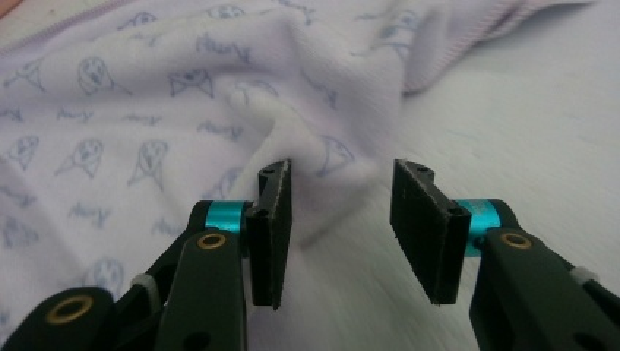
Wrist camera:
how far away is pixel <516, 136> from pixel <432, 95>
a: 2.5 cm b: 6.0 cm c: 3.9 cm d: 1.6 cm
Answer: c
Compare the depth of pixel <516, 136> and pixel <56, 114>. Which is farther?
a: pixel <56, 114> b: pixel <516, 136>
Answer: a
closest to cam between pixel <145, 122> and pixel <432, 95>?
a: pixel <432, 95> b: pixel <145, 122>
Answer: a
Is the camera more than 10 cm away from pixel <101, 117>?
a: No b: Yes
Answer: b
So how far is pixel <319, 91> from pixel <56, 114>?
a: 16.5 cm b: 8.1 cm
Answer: a
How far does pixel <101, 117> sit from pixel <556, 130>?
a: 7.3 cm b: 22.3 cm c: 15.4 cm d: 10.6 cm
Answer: b
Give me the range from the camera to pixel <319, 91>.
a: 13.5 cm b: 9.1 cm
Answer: a
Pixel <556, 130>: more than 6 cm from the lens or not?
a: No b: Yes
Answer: b
